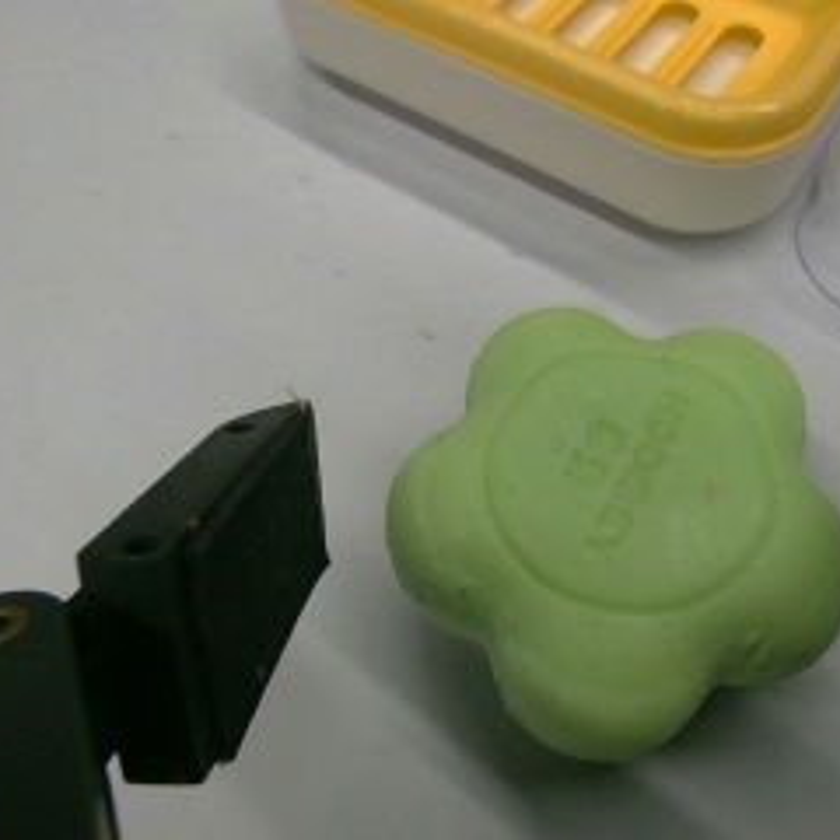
To drag the green flower-shaped soap away from the centre of the photo, which way should it be pulled, left or right?
Answer: Right
I want a half-size crop that excludes the part of the yellow soap dish at pixel x=617, y=68. Which half do I discard, left or right?
Answer: Right
If the camera turned toward the yellow soap dish at pixel x=617, y=68 and badly overshot, from which edge of the view would the yellow soap dish at pixel x=617, y=68 leave, right or left?
Answer: Left
